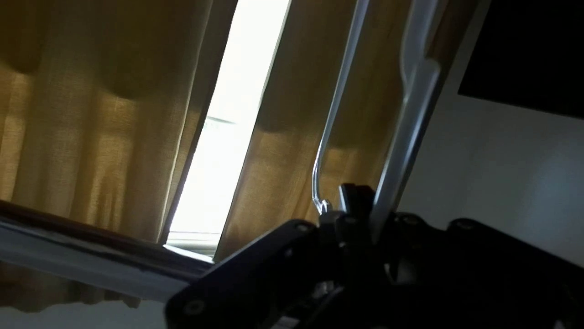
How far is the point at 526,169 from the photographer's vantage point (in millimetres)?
1552

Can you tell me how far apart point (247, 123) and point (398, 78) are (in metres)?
0.67

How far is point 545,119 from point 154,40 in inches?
62.51

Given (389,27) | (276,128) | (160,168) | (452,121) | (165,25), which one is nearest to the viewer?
(165,25)

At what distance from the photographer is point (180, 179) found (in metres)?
1.12

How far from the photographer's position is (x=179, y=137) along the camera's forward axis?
1042 mm

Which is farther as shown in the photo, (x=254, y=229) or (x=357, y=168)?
(x=357, y=168)

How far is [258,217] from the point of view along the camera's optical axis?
1.34 metres

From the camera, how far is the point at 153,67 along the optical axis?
39.33 inches

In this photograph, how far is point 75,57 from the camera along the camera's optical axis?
85.9cm

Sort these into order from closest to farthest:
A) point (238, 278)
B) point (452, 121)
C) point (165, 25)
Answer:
1. point (238, 278)
2. point (165, 25)
3. point (452, 121)

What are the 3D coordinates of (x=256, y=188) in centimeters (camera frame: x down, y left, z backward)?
(8.9, 14.9, -130.2)

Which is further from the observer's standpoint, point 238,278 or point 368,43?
point 368,43

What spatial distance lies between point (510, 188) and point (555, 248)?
1.103 feet

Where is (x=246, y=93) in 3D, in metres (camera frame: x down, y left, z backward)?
(-0.258, 0.173, -1.202)

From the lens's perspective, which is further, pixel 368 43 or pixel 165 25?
pixel 368 43

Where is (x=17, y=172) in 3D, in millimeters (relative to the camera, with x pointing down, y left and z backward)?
(17, 742, -898)

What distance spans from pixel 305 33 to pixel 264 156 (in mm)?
469

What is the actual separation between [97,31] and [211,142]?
48.1cm

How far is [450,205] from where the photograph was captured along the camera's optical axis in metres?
1.78

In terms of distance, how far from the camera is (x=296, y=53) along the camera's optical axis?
47.69 inches

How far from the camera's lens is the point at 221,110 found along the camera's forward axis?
3.899ft

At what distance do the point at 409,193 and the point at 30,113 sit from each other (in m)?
1.69
